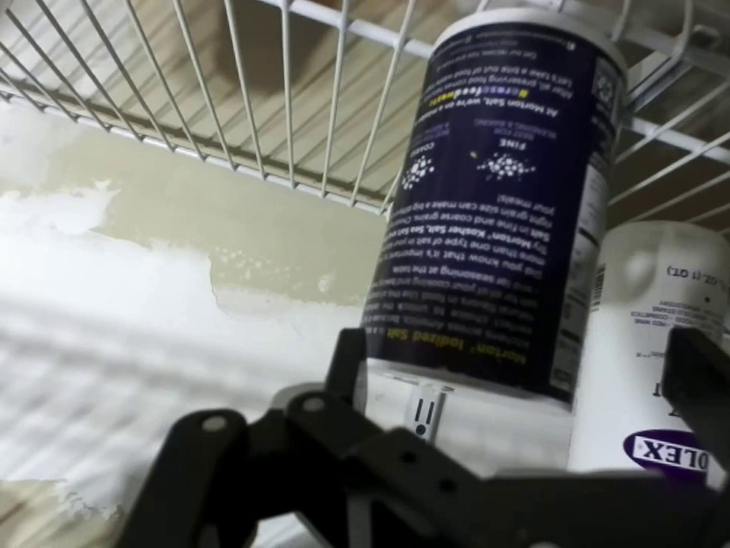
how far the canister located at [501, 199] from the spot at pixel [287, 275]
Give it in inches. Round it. They're about 13in apart.
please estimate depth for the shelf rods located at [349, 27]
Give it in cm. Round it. 24cm, roughly.
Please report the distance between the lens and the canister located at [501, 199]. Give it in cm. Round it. Close to 19cm.
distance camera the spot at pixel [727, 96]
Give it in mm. The spot at pixel [727, 96] sits about 217mm away.
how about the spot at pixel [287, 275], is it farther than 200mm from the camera yes
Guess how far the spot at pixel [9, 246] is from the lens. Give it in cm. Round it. Roughly 47cm from the viewpoint.
